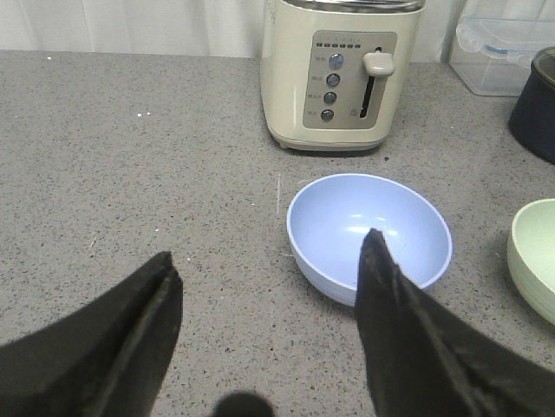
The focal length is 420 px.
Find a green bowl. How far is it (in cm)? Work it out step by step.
Location: (531, 248)
Edge pixels: (531, 202), (531, 306)
Apparent span = 306 − 202 = 104 px
True span ≈ 9.3 cm
Depth = focal length × true span ÷ apparent span = 420 × 9.3 ÷ 104 = 37.6 cm
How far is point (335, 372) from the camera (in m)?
0.32
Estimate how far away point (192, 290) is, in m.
0.36
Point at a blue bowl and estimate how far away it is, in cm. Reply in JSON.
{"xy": [332, 213], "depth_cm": 40.6}
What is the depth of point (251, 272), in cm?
37.8
